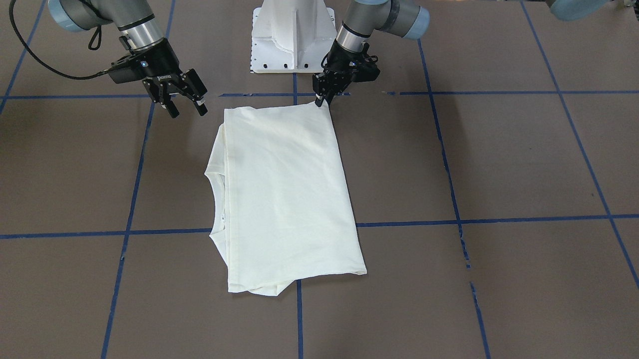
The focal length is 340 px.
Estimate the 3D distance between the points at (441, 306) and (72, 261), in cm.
83.7
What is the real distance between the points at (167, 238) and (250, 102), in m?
0.426
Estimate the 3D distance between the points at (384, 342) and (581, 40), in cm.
116.7
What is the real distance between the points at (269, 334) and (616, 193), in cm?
95.8
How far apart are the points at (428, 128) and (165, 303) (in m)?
0.795
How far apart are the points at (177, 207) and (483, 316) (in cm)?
75.6
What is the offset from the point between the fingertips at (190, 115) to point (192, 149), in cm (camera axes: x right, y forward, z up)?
-3.0, 9.2, -7.3
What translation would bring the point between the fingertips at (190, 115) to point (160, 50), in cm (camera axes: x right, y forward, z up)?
-1.6, -11.7, 11.1
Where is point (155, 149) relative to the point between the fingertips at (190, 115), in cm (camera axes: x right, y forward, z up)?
-12.4, 8.4, -7.4
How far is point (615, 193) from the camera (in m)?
0.915
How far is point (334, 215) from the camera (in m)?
0.837
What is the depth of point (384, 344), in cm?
73.3
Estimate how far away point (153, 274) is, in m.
0.777
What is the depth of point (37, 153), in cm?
88.4
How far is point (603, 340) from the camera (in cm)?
75.5
